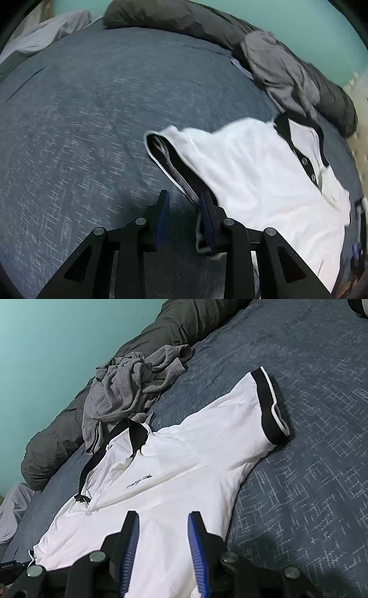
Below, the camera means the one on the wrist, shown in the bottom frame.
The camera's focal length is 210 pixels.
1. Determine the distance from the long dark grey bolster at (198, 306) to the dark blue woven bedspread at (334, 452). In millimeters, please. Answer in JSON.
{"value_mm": 770}
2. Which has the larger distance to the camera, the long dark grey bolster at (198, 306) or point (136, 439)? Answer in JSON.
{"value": "long dark grey bolster at (198, 306)"}
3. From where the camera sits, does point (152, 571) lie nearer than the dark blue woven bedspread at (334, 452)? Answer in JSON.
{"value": false}
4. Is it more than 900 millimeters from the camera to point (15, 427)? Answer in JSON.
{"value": true}
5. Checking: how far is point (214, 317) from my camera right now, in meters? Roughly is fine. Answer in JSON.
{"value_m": 0.68}
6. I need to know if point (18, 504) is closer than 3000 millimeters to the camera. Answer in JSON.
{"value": true}
